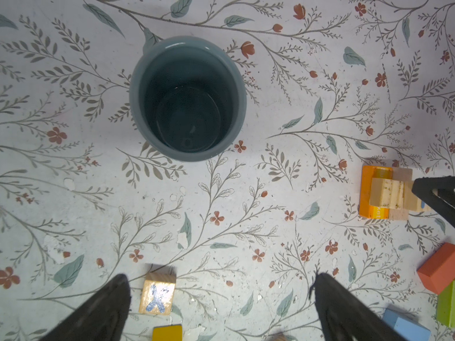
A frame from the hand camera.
The orange block at pixel (x=446, y=264) would linger in the frame longest under a pan in which direction, left or right? -> right
If the teal cup were in the middle of the frame, which direction, left or right, would the camera turn to put the orange block at pixel (x=446, y=264) there instead? -> right
